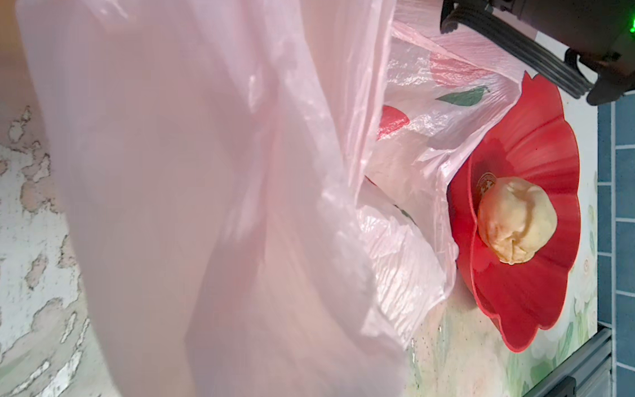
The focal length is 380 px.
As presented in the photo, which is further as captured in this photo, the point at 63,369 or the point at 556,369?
the point at 556,369

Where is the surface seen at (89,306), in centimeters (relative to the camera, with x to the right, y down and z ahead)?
(-9.6, 4.2, 17.2)

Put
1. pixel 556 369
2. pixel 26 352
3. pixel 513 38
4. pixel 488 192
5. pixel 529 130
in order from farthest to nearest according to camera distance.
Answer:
pixel 556 369 → pixel 529 130 → pixel 488 192 → pixel 26 352 → pixel 513 38

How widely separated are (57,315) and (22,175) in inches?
2.32

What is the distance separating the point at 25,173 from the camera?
6.69 inches

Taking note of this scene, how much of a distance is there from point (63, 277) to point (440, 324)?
0.30 metres

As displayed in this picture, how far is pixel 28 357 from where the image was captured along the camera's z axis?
17.5 centimetres

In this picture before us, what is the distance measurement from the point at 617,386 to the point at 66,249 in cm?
91.3

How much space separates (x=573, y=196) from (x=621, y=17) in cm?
38.4

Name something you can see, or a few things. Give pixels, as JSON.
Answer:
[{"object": "pale-pink plastic bag", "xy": [227, 136]}]

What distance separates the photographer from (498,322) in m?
0.33

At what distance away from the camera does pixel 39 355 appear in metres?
0.18

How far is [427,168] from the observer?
0.25 metres

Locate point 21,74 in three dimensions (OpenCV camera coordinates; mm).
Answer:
(-124, -50, 167)

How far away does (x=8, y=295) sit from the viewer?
0.555 feet

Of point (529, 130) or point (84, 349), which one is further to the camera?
point (529, 130)

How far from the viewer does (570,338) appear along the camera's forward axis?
1.871 feet

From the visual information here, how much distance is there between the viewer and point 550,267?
424 mm
